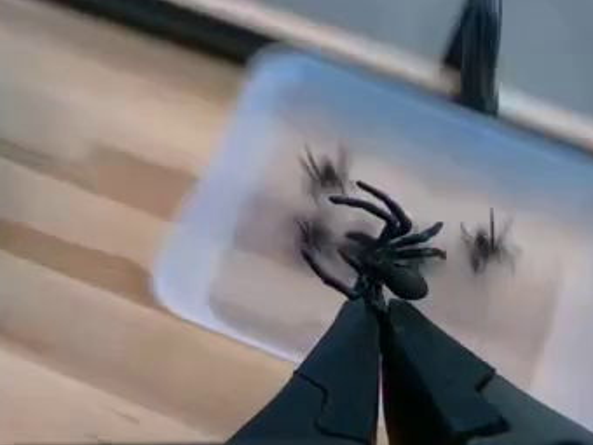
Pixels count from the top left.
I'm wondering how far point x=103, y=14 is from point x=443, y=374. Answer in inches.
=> Roughly 12.8 inches.
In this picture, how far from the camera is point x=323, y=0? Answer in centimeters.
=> Approximately 138.3 centimeters.
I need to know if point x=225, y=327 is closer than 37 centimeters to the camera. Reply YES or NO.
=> YES
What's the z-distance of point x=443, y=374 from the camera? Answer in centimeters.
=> 7.3 centimeters from the camera.
